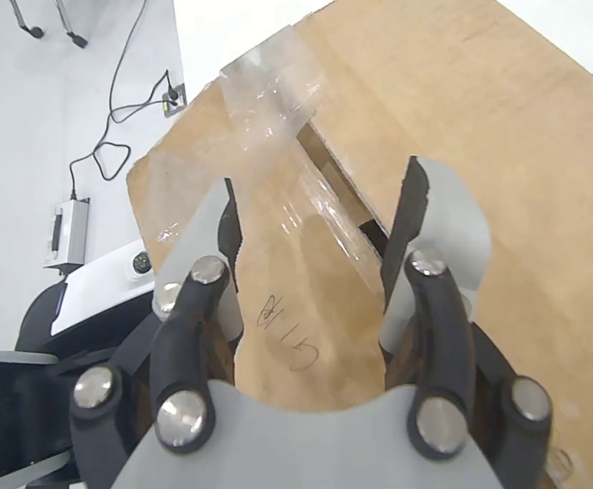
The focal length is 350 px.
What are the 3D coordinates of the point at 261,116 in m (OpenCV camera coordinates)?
(-0.022, -0.069, 0.182)

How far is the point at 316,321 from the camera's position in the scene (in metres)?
0.163

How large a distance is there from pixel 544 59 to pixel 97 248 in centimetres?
144.7

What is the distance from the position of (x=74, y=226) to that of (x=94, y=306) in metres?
0.675

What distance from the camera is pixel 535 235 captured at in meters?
0.130

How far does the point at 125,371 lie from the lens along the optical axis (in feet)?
0.259

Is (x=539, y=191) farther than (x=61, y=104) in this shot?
No

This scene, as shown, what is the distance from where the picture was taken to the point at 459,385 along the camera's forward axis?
6.6cm

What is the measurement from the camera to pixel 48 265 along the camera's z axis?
1311 millimetres

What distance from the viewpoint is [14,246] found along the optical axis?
148.8 centimetres

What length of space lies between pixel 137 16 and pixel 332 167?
1781 mm

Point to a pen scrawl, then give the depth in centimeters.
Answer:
[288, 336], 16.8 centimeters

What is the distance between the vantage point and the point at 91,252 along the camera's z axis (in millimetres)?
1311

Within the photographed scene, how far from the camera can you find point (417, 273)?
7.8 cm

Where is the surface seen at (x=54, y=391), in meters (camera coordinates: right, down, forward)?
(-0.501, 0.301, 0.755)

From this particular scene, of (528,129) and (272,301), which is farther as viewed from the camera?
(272,301)

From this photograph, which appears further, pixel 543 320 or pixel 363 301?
pixel 363 301

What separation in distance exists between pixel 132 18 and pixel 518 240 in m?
1.873
